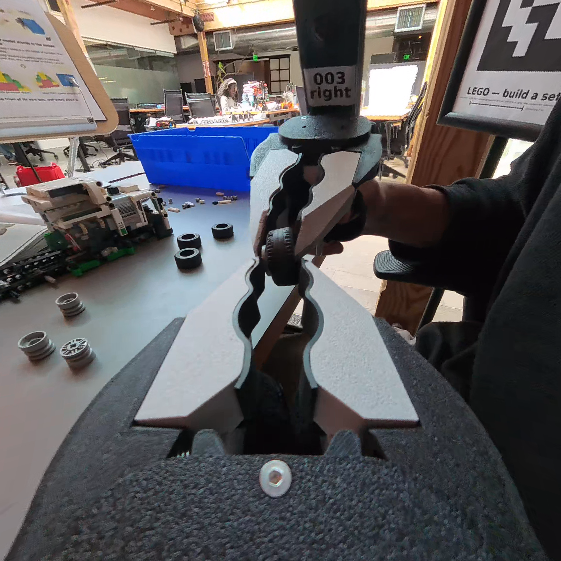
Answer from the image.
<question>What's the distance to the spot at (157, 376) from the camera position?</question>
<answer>72mm.</answer>
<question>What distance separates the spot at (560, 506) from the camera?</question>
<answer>117mm.</answer>
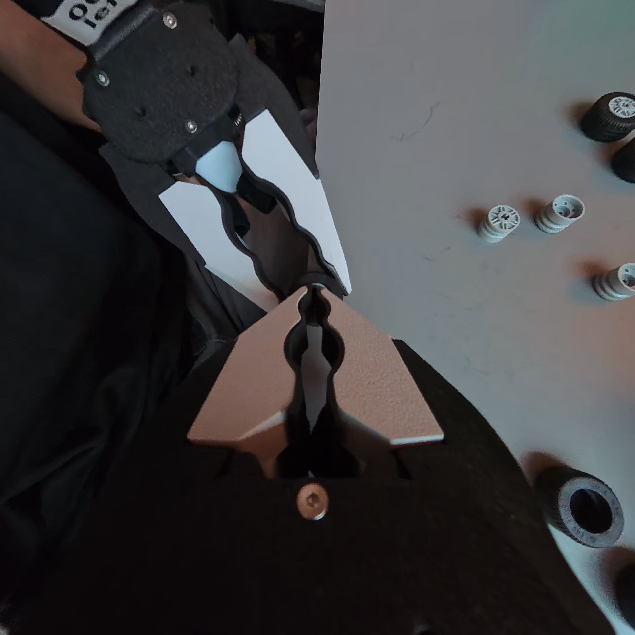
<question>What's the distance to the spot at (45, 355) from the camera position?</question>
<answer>174mm.</answer>
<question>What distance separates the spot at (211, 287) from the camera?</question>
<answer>305mm.</answer>
